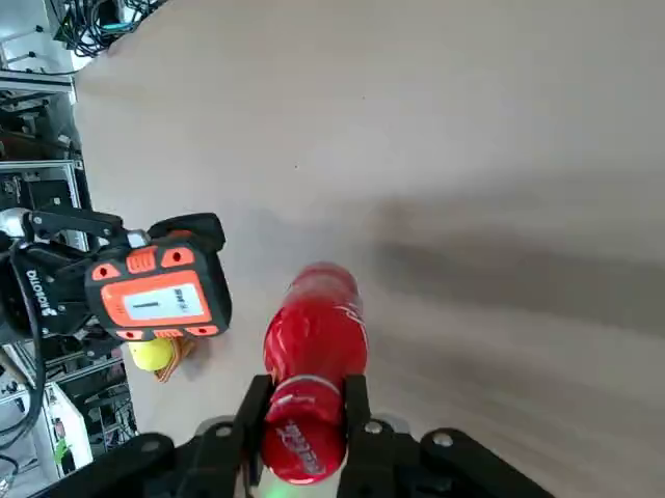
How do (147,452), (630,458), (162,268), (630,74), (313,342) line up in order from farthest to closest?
1. (630,458)
2. (630,74)
3. (162,268)
4. (313,342)
5. (147,452)

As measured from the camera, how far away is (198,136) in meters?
0.69

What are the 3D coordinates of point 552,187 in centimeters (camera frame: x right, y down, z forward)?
(18.0, -5.3, 32.9)

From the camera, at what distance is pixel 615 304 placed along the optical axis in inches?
12.37

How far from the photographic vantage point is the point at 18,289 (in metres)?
0.31

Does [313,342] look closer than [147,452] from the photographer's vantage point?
No

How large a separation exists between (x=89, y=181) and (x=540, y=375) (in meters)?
1.23

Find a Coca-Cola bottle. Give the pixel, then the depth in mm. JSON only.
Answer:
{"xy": [320, 333], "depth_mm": 175}

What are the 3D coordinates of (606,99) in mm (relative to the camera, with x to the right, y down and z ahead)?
(201, -112, 294)

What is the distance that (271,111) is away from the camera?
551mm

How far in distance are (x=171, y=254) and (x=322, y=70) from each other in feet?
1.08

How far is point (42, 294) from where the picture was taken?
30.5 centimetres

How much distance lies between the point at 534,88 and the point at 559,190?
0.280 feet

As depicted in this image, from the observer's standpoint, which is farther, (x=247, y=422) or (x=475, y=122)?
(x=475, y=122)

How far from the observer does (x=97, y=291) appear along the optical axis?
269 mm

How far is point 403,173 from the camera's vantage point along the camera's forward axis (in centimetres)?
42.5

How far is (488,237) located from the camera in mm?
374

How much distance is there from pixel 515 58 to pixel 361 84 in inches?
6.53
